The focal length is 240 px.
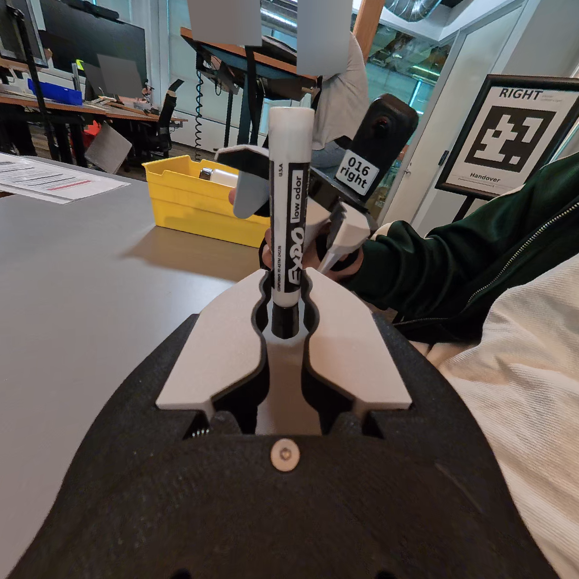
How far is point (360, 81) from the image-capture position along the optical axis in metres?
1.43

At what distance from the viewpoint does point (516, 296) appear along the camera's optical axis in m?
0.28

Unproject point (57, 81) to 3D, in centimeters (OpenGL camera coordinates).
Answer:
(-470.1, 421.8, -492.8)

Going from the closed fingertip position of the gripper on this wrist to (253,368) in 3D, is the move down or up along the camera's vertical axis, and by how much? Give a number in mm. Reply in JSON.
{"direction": "down", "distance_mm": 33}

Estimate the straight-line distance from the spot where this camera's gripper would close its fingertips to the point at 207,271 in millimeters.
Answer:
248

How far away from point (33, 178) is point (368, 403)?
732 mm

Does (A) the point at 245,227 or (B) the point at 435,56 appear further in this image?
(B) the point at 435,56

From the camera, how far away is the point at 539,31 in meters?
2.00

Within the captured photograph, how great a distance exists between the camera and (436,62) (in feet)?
12.66

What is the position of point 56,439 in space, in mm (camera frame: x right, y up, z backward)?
(-147, -95, -153)

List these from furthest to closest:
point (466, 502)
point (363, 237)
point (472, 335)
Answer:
point (472, 335)
point (363, 237)
point (466, 502)

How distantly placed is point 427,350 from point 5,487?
1.424 feet

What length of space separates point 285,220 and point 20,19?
69.55 inches

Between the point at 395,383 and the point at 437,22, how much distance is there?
5.00m

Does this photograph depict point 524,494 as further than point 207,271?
No

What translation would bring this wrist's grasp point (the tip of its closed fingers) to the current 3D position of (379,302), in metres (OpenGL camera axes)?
(0.143, -0.030, -0.238)

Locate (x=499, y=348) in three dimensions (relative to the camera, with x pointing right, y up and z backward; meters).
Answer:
(0.231, -0.065, -0.267)

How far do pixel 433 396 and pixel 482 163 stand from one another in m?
0.99

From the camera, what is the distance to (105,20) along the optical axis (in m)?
4.08

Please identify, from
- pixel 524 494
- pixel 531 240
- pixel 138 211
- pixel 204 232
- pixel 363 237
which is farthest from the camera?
pixel 138 211

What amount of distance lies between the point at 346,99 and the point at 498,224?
152.3 cm

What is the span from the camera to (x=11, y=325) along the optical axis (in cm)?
21.2

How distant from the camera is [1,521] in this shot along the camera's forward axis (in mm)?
121

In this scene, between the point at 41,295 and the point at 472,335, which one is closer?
the point at 41,295

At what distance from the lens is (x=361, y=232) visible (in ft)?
0.55

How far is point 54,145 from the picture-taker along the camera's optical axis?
4.033 ft

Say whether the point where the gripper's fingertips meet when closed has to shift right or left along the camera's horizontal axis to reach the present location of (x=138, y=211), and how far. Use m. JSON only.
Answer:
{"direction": "left", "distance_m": 0.298}
